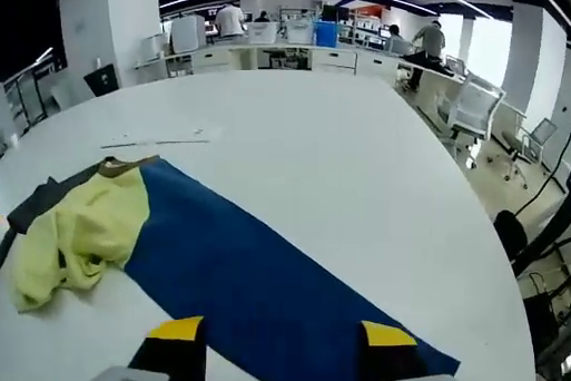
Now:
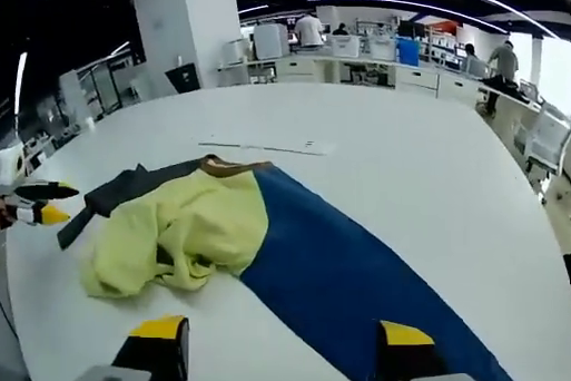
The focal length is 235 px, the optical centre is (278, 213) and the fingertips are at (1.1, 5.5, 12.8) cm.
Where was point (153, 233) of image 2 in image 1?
[53, 240]
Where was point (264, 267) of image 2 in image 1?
[144, 258]
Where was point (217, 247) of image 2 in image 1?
[101, 245]
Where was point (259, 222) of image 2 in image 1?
[137, 215]
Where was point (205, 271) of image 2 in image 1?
[95, 268]
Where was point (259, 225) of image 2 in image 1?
[136, 218]
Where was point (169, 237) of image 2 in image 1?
[63, 242]
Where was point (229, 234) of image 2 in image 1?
[109, 230]
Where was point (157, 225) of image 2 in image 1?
[57, 232]
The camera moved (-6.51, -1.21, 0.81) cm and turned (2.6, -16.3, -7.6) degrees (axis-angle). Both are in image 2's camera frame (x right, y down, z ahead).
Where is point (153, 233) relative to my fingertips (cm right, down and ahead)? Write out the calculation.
In image 1: (53, 240)
Lens distortion: too large to triangulate
Depth ≈ 23.9 cm
Right of the camera ≈ -14.3 cm
Down from the camera ≈ 2.2 cm
From the fingertips = (right, down, depth) - fingertips = (-14.3, 2.2, 23.9) - (1.1, 5.5, 12.8) = (-15.4, -3.3, 11.1) cm
Is that point where the fingertips would close? no
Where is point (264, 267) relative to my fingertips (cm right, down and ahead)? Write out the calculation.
In image 1: (144, 258)
Lens distortion: too large to triangulate
Depth ≈ 23.0 cm
Right of the camera = (x - centre x) · depth / focal length = (264 - 278) · 23.0 / 235 = -1.4 cm
Down from the camera = (y - centre y) · depth / focal length = (267 - 213) · 23.0 / 235 = 5.3 cm
From the fingertips = (right, down, depth) - fingertips = (-1.4, 5.3, 23.0) - (1.1, 5.5, 12.8) = (-2.5, -0.2, 10.2) cm
Is that point where the fingertips would close? no
